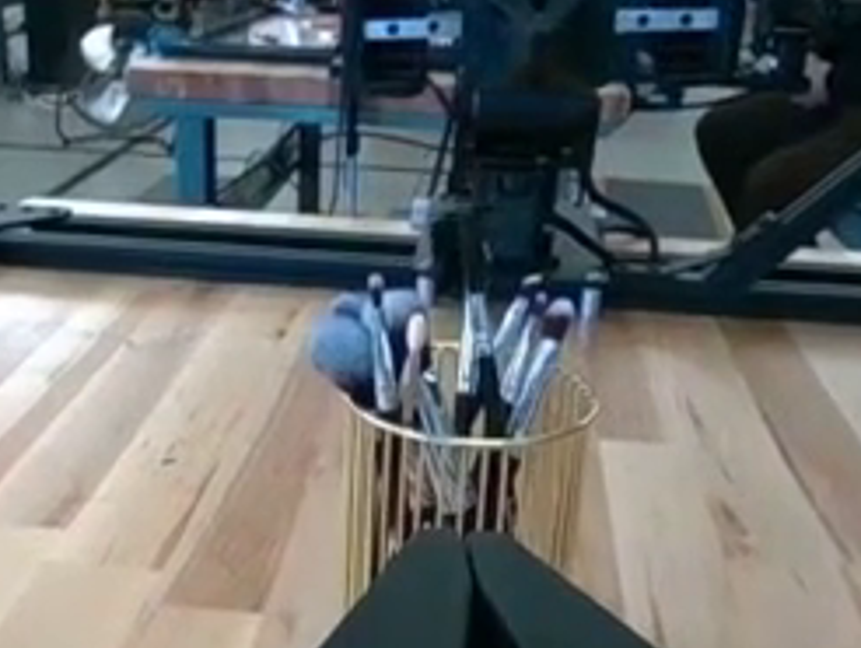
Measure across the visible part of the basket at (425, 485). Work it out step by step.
Actual size ≈ 7.5 cm
Edges: (347, 500), (582, 464)
Size in the image = √((582 - 347)² + (500 - 464)²) = 238 px
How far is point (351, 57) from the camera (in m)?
0.57
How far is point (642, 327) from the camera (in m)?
0.70
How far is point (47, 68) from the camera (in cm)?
479.8
